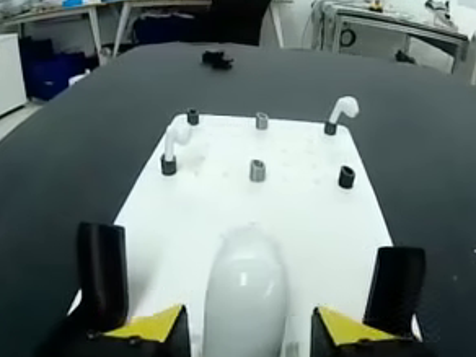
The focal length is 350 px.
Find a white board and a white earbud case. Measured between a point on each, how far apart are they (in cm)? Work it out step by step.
White board: at (297, 211), depth ≈ 20.5 cm
White earbud case: at (246, 308), depth ≈ 8.6 cm
Offset across the image ≈ 3.1 cm
Depth offset = 20.5 − 8.6 = 11.9 cm
Straight-line distance = √(offset across the image² + depth offset²) = √(3.1² + 11.9²) = 12.3 cm
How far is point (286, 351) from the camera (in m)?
0.13
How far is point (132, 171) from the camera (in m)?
0.24
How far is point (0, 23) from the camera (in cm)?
224.3
